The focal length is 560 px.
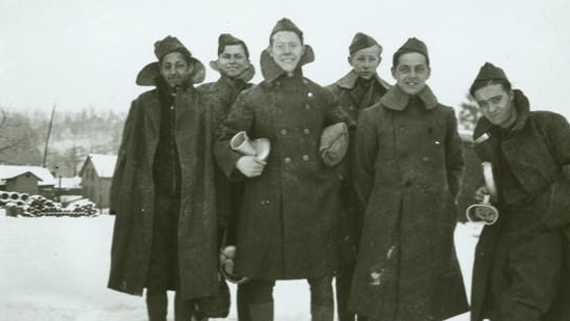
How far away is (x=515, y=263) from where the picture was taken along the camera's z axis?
3289 mm

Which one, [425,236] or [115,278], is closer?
[425,236]

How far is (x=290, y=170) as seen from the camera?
3.54 m

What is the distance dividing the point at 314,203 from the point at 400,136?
68cm

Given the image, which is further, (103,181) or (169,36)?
(103,181)

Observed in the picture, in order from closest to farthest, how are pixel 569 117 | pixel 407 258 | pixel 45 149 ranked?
1. pixel 407 258
2. pixel 569 117
3. pixel 45 149

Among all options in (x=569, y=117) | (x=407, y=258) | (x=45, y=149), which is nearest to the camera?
(x=407, y=258)

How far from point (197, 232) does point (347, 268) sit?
1.18m

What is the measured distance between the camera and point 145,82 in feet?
13.8

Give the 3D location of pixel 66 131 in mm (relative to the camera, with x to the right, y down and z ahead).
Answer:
(-2113, -282, 5475)

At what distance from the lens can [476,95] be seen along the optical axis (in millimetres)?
3486

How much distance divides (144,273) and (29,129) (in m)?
2.24

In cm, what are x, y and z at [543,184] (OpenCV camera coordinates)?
(152, 14, 329)

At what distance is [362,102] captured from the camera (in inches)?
174

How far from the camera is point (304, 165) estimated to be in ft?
11.7

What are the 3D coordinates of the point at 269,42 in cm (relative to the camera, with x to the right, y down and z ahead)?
(-10, -79, 377)

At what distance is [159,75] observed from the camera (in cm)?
420

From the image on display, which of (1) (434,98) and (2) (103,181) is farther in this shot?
(2) (103,181)

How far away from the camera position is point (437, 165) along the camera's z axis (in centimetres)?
355

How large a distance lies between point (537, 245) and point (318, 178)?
136cm

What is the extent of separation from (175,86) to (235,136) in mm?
879

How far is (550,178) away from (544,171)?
5cm

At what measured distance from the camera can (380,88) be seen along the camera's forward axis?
447cm
